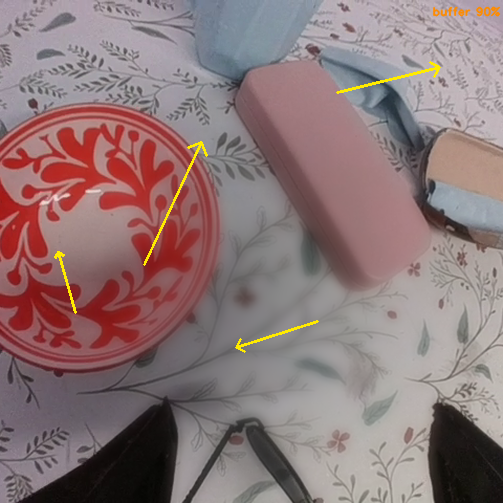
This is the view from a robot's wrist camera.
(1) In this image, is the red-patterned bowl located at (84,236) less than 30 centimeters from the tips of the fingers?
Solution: Yes
